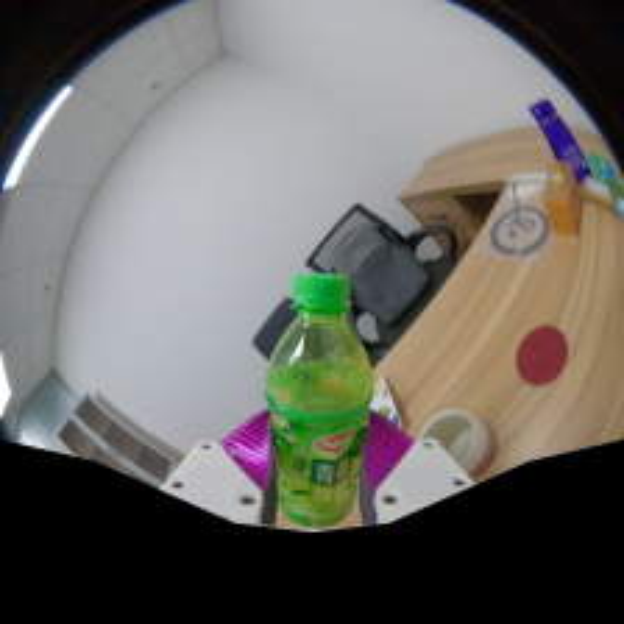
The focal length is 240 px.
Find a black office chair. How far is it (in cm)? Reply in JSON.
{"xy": [371, 266], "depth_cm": 100.2}
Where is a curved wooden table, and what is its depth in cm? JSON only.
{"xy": [516, 293], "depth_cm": 28.8}
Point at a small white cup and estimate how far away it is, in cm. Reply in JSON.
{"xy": [447, 435], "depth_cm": 23.5}
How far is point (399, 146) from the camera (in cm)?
130.3
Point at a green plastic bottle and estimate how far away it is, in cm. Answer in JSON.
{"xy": [318, 405], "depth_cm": 9.2}
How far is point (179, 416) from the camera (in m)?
1.784
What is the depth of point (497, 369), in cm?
26.0
